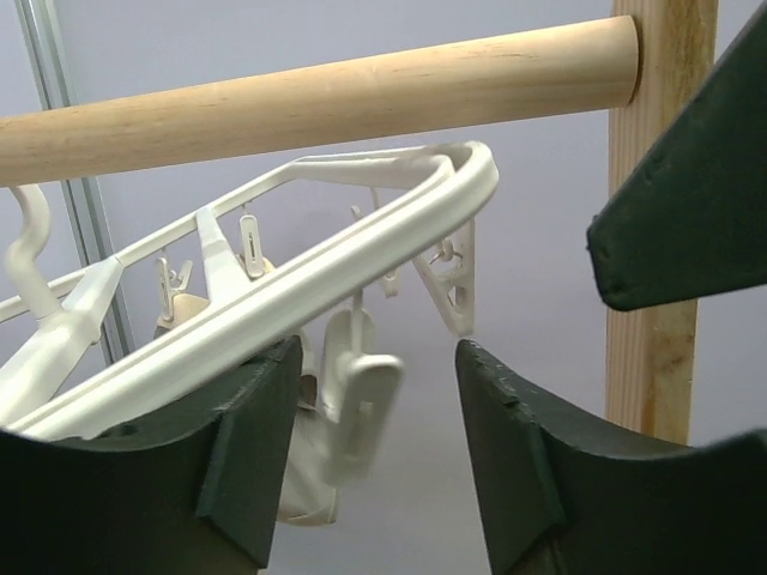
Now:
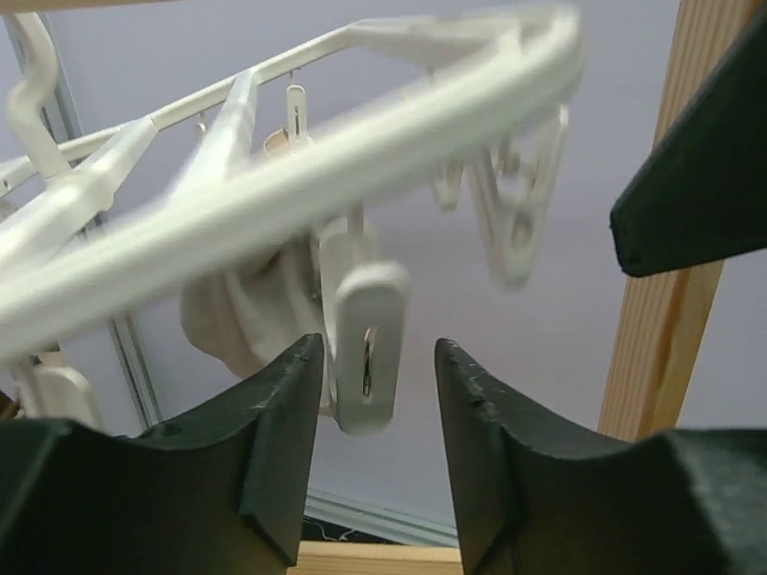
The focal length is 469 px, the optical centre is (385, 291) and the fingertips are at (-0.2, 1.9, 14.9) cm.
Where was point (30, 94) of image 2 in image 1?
[30, 244]
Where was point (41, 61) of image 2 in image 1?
[36, 223]
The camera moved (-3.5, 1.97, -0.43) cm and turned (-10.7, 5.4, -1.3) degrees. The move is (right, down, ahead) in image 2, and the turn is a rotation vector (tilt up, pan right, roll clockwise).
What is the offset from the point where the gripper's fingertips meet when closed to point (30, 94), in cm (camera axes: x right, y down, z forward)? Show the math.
In image 1: (30, 244)
Lens distortion: small
With the camera's turn undone = (30, 244) rotated by (10.7, -5.4, 1.3) degrees = (-60, 135)
Parallax in x = -60 − 30 = -90 px
Pixels from centre = -60 − 385 = -445 px
Depth = (focal length × move right − pixels from centre × move ahead) ÷ parallax = (469 × (-3.5) − (-445) × (-0.43)) ÷ (-90) = (-1641.5 − 191.35) ÷ (-90) = -1832.85 ÷ (-90) = 20.4 cm
Right of the camera ≈ -15.7 cm
Down from the camera ≈ -8.7 cm
From the fingertips = (right, down, depth) − fingertips = (-15.7, -8.7, 20.4) − (-0.2, 1.9, 14.9) = (-15.5, -10.6, 5.5) cm
Between the fingers? no
